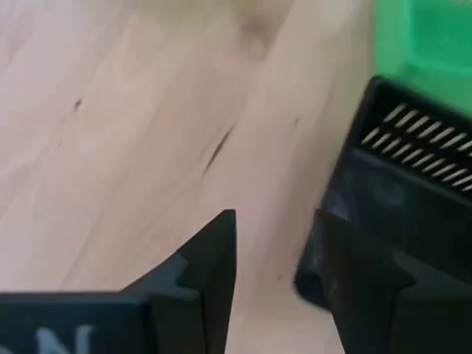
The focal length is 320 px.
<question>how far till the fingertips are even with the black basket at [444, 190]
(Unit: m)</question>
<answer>Approx. 0.094 meters.</answer>
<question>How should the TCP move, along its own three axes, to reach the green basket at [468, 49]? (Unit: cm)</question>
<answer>Shift 16.1 centimeters right, 6.1 centimeters up and 16.5 centimeters forward.</answer>
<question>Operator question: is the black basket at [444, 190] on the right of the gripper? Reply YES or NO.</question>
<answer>YES</answer>
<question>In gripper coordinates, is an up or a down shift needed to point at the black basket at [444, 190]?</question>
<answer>In gripper coordinates, pointing straight at the black basket at [444, 190] requires the gripper to move down.</answer>
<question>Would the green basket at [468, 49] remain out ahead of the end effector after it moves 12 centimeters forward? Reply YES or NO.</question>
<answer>YES</answer>
